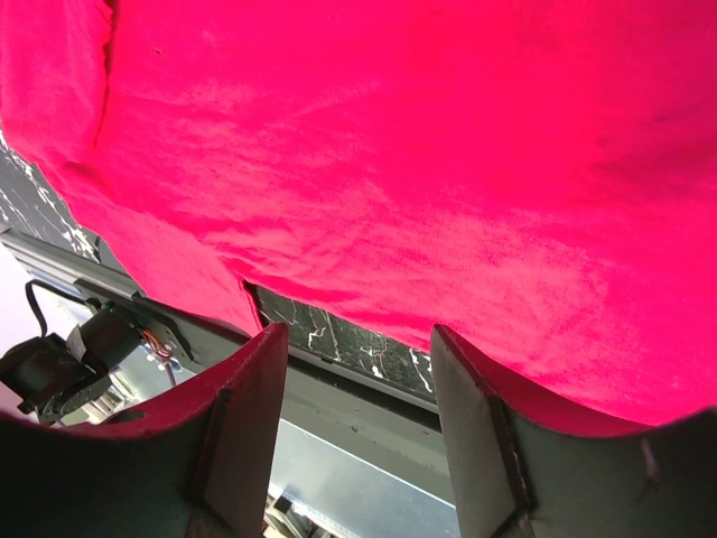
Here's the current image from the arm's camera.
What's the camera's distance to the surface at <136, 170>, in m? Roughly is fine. 0.30
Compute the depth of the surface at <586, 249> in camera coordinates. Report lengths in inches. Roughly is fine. 7
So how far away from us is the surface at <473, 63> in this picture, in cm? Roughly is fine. 15
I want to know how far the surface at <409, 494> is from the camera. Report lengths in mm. 447
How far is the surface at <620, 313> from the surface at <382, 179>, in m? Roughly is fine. 0.12
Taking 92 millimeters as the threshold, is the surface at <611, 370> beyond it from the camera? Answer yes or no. yes
